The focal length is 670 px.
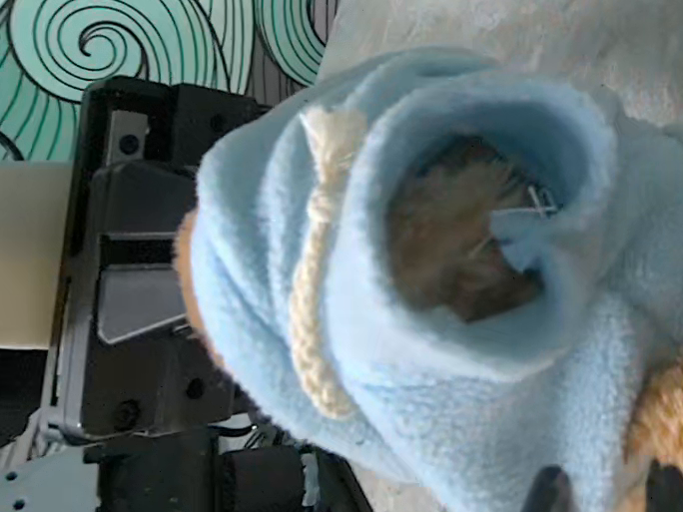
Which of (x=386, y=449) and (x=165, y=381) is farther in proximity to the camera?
(x=165, y=381)

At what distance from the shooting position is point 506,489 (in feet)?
0.431

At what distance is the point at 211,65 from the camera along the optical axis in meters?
0.784

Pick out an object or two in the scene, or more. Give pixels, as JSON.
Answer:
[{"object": "free sleeve", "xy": [478, 194]}]

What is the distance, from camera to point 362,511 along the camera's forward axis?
548mm

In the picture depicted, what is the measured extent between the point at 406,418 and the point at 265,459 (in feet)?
1.564

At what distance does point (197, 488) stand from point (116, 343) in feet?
1.125

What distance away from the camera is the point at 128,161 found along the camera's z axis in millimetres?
225

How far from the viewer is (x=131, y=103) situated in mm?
247

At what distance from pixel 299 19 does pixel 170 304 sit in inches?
24.45

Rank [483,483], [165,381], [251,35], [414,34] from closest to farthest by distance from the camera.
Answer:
[483,483], [165,381], [414,34], [251,35]

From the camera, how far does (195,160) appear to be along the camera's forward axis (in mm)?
258

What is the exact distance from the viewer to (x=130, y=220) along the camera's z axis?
0.732 feet

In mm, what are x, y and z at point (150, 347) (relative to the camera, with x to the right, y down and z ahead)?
(-50, 22, 237)

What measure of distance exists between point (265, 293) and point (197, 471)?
1.403 feet

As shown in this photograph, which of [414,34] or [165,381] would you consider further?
[414,34]

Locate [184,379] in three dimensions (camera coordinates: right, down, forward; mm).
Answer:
(-43, 34, 254)

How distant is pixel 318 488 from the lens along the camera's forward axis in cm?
59.0
